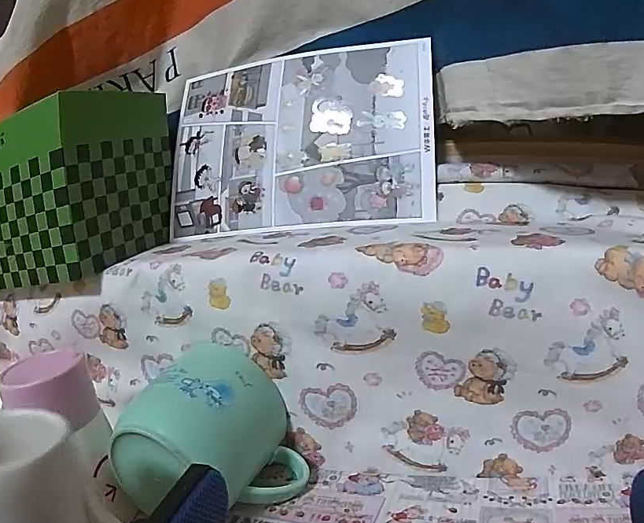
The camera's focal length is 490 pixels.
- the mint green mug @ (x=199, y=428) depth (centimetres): 24.4
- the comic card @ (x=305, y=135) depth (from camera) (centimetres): 38.8
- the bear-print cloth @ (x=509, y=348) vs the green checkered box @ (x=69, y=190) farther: green checkered box
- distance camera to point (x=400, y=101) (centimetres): 37.1
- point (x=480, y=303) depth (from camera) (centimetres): 24.6
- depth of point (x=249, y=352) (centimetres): 30.5
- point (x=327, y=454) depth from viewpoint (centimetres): 30.6
